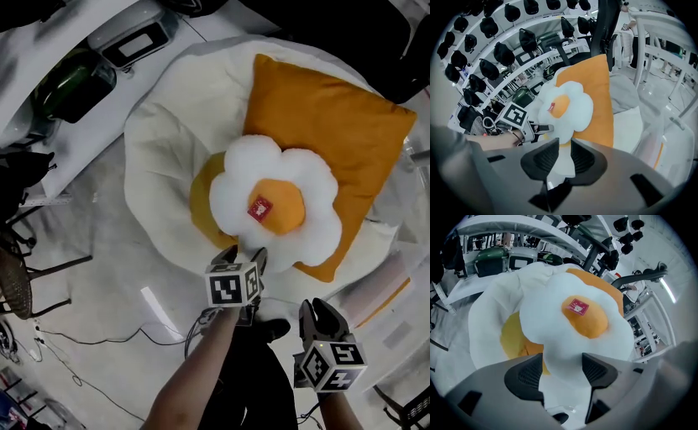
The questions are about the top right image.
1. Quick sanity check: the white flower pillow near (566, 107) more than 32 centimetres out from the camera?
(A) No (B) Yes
(A) No
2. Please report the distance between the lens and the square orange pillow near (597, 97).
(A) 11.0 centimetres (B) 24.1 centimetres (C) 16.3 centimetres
(B) 24.1 centimetres
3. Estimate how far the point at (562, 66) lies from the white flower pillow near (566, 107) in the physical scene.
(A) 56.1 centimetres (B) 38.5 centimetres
(A) 56.1 centimetres
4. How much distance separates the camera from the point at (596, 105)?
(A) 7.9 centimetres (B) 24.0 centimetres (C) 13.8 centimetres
(B) 24.0 centimetres
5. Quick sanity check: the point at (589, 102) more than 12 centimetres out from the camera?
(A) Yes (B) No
(A) Yes
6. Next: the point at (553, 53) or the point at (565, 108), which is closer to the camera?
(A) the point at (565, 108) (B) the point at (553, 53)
(A) the point at (565, 108)
